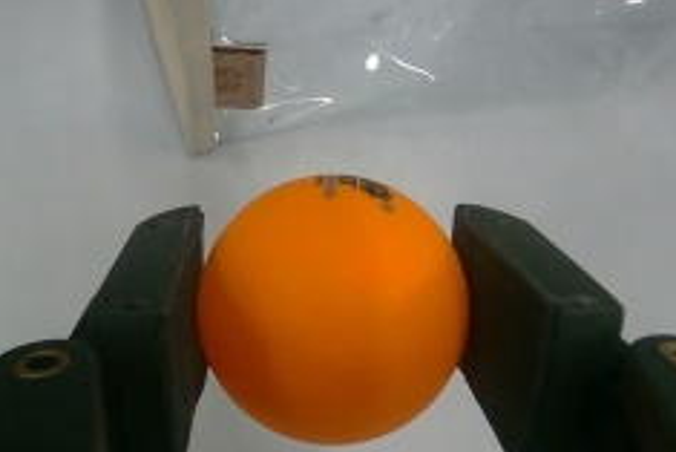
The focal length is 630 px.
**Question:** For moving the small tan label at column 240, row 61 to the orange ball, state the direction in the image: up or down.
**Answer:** down

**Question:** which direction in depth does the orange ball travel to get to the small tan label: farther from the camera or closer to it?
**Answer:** farther

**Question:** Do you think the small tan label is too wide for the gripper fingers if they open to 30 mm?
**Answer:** no

